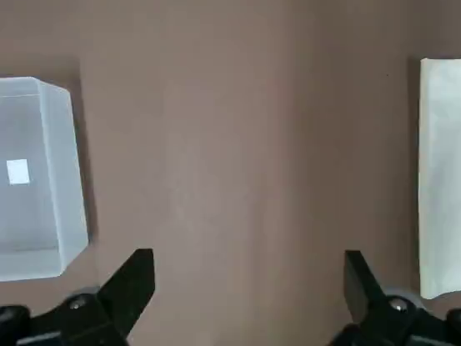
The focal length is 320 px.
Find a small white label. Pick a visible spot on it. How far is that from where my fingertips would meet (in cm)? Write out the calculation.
Where the fingertips would meet: at (251, 255), depth ≈ 15.6 cm
Small white label: at (17, 167), depth ≈ 60.8 cm
Ahead = object depth − fingertip depth = 60.8 − 15.6 = 45.2 cm
Right of the fingertips ≈ -46.7 cm
Down from the fingertips ≈ -1.9 cm
Distance = √(ahead² + right² + down²) = √(45.2² + (-46.7)² + (-1.9)²) = 65.0 cm
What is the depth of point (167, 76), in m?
0.606
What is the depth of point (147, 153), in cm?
61.8
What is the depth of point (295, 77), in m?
0.617
